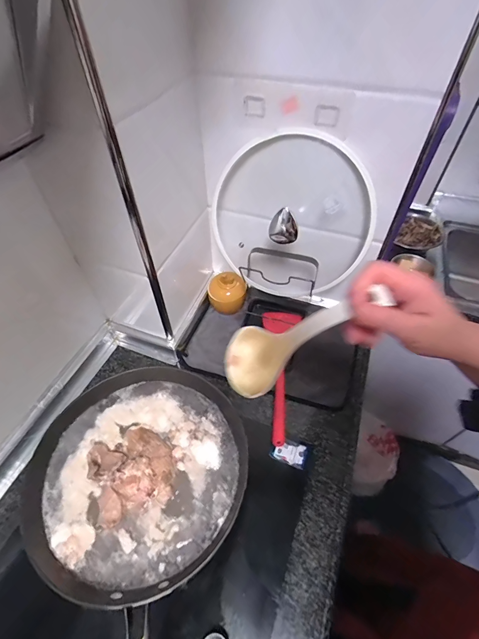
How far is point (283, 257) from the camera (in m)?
0.624
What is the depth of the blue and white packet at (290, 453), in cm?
59.7
